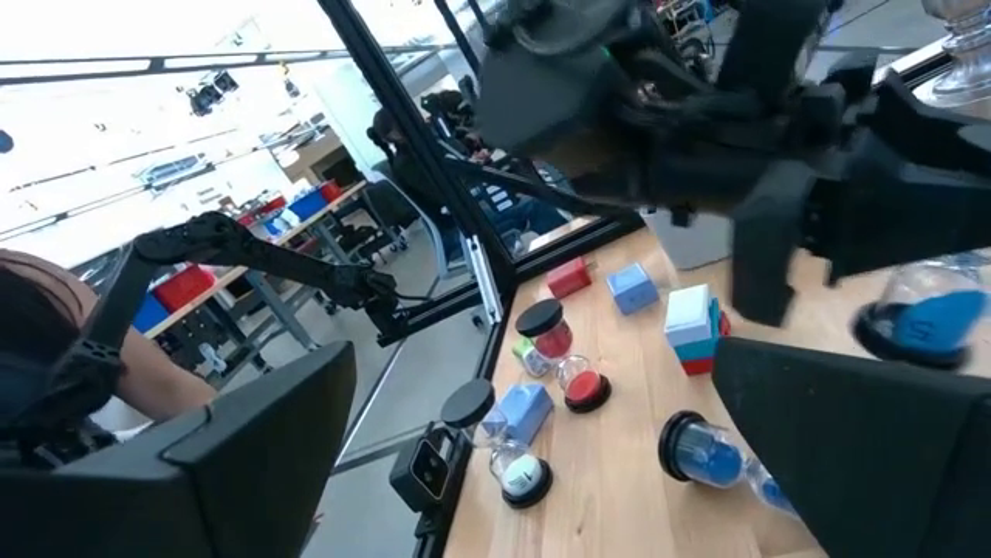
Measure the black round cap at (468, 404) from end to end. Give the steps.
Actual size ≈ 4.4 cm
Endpoints: (448, 425), (490, 383)
Size in pixels = sqrt((490 - 448)^2 + (425 - 383)^2) = 59 px
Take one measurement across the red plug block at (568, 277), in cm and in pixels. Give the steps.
Actual size ≈ 5.8 cm
Endpoints: (549, 287), (587, 268)
Size in pixels = sqrt((587 - 549)^2 + (287 - 268)^2) = 42 px
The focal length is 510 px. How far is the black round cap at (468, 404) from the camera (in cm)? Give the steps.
Distance = focal length * actual size / size in pixels = 510 * 4.4 / 59 = 38.0 cm
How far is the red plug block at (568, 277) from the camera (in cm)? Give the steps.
Distance = focal length * actual size / size in pixels = 510 * 5.8 / 42 = 70.4 cm
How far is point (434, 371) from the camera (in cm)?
274.4
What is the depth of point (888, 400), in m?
0.067
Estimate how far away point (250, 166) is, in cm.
467.6
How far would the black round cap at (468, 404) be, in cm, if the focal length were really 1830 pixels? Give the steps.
Distance = focal length * actual size / size in pixels = 1830 * 4.4 / 59 = 136.5 cm
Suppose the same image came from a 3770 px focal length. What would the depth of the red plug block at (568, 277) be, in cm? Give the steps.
Distance = focal length * actual size / size in pixels = 3770 * 5.8 / 42 = 520.6 cm
